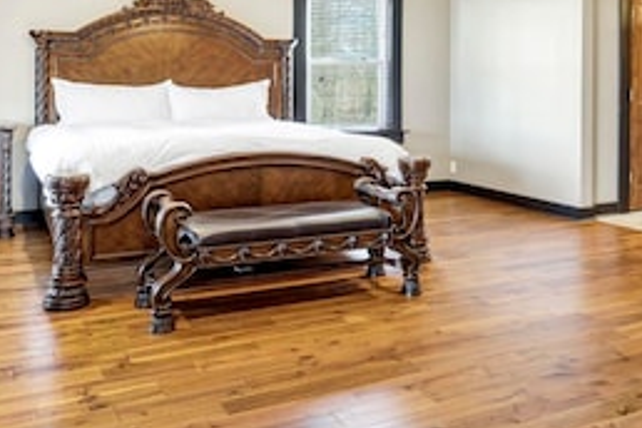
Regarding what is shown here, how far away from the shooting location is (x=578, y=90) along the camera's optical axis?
5731 mm

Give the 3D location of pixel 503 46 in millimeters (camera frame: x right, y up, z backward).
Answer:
(1792, 1641, -6539)

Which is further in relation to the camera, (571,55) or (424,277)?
(571,55)

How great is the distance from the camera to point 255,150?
407cm

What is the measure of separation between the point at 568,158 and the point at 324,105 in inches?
94.2

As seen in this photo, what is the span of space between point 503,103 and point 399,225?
3291 millimetres

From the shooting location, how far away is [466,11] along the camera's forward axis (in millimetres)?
6988

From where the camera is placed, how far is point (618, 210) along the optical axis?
6161 millimetres

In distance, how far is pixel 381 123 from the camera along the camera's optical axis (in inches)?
281

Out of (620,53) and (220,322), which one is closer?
(220,322)

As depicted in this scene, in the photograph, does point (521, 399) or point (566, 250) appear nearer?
point (521, 399)

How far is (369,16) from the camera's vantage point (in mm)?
6944

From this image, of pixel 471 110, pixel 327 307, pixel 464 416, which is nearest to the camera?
pixel 464 416

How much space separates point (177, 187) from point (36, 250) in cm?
151

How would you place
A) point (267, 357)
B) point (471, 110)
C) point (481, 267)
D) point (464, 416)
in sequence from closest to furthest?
point (464, 416) → point (267, 357) → point (481, 267) → point (471, 110)

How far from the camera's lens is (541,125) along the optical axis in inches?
244

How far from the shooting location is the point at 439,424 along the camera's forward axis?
249 cm

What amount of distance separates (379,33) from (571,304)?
162 inches

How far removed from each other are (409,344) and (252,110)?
331 cm

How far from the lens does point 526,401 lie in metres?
2.63

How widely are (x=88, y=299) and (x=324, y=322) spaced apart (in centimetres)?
126

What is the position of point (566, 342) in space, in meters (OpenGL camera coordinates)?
(1.10, -0.55, -3.18)

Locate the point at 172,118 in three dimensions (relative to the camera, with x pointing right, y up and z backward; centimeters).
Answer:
(-118, 80, -571)
